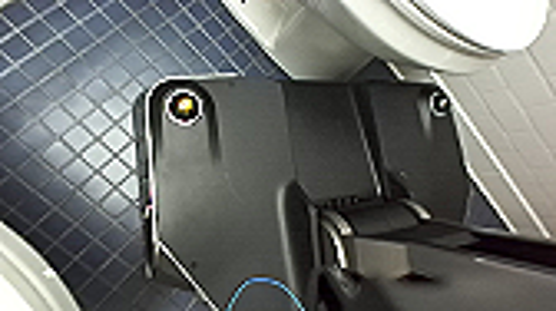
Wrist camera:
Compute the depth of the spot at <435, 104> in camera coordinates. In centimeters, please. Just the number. 63.4
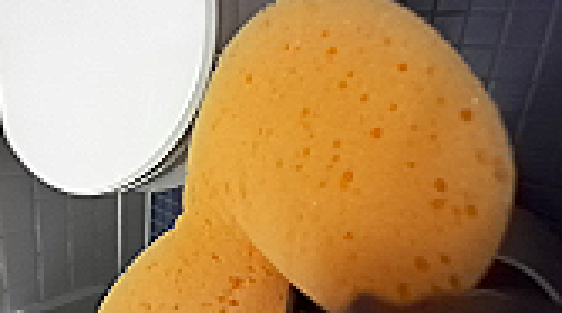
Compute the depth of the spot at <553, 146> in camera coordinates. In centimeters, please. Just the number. 46.2
